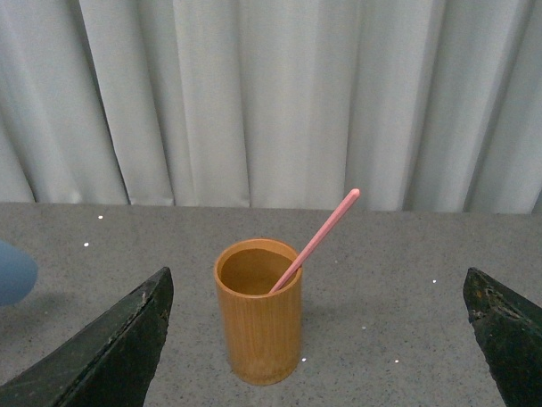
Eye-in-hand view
fingers to the chopstick at pixel <317, 237> how far
Report lengths in metres. Just the number.
Answer:
0.200
